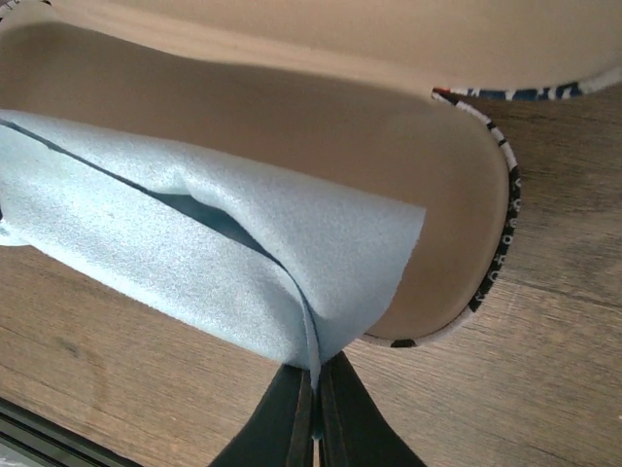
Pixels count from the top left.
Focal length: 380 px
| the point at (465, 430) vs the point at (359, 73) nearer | the point at (359, 73) |
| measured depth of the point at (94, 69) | 119 mm |
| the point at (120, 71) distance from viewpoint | 117 mm |
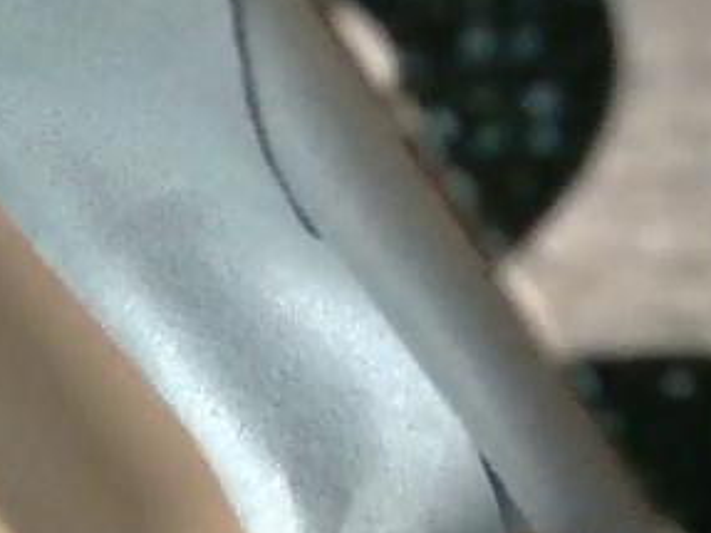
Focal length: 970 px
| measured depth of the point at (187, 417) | 100 mm |
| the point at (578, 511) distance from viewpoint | 87 mm |
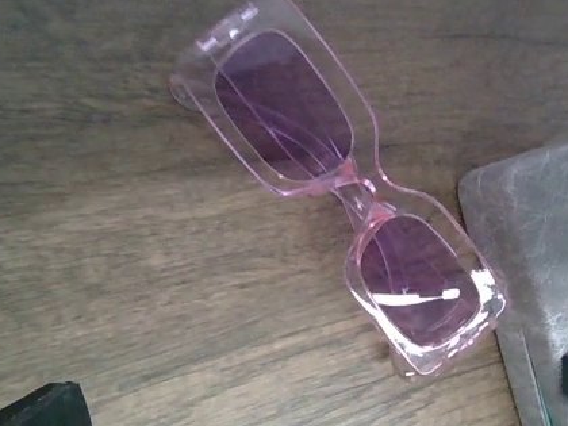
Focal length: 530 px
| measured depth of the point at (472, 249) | 186 mm |
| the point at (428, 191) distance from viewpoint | 214 mm |
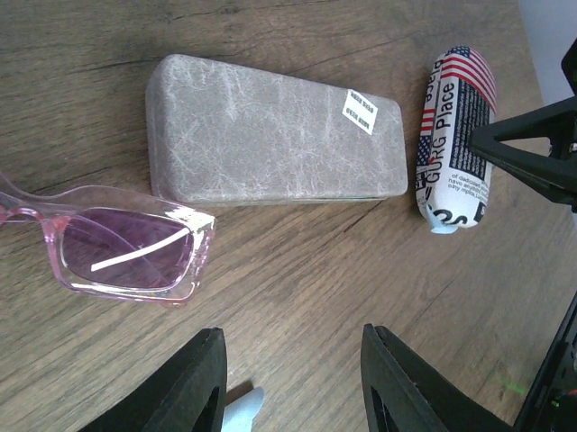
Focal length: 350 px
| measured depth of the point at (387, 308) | 270 mm |
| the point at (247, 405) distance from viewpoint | 187 mm |
